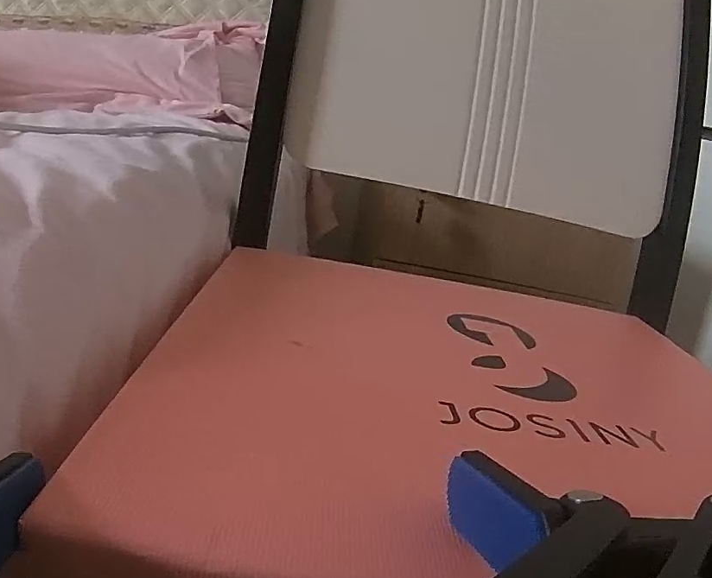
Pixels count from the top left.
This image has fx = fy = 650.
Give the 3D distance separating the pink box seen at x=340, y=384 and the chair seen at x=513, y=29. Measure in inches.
Approximately 13.4 in.
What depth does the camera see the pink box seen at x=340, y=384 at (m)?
Depth: 0.216 m.
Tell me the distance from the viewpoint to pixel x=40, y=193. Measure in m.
It's roughly 0.259 m from the lens.
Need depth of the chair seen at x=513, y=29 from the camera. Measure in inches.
Close to 17.5 in.
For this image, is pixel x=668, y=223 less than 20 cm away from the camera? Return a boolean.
False
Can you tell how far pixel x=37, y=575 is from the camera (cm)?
About 11.0 cm from the camera.
